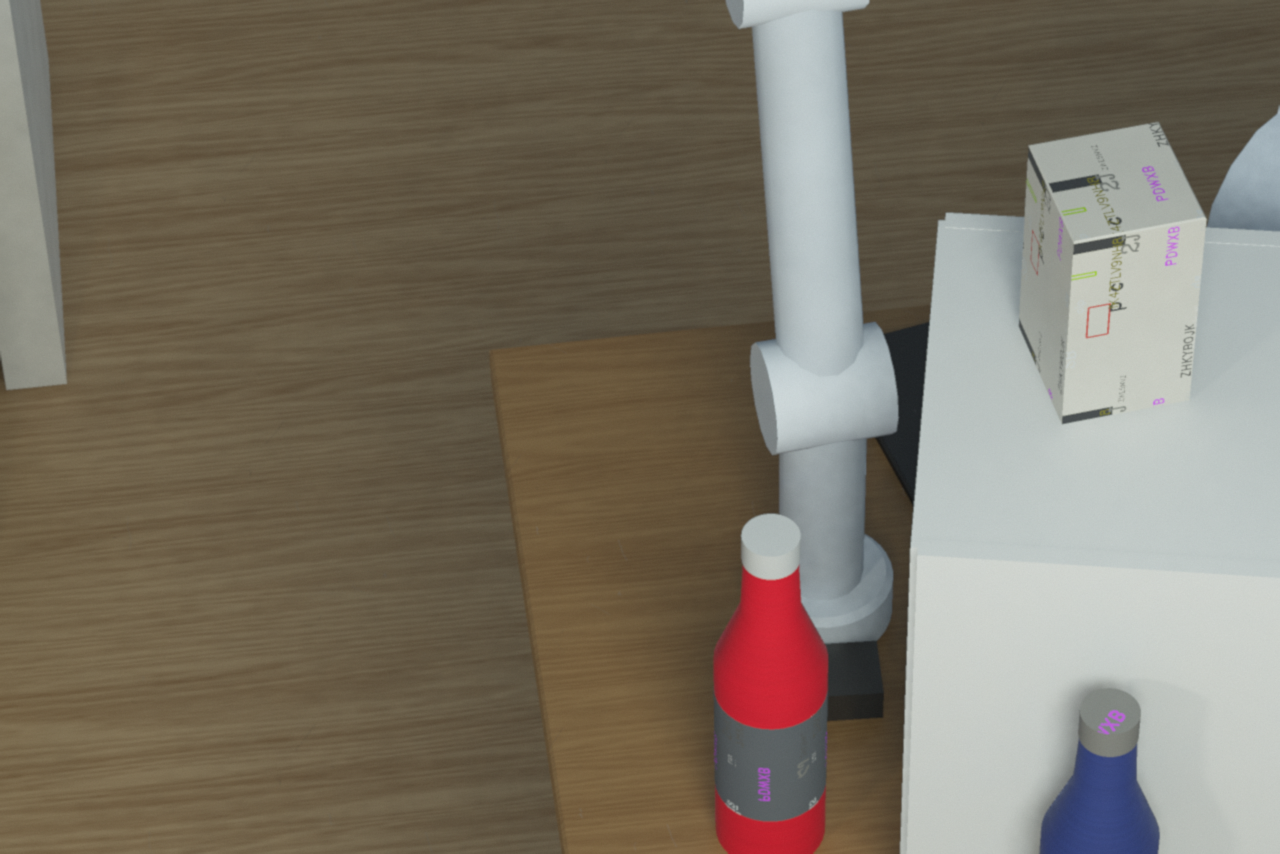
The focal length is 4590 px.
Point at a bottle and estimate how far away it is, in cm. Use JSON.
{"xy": [770, 704], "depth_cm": 238.5}
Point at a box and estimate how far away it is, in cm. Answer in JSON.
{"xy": [1110, 272], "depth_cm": 222.4}
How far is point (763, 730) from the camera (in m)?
2.399
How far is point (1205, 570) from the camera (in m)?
2.221
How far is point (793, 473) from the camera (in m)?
2.508
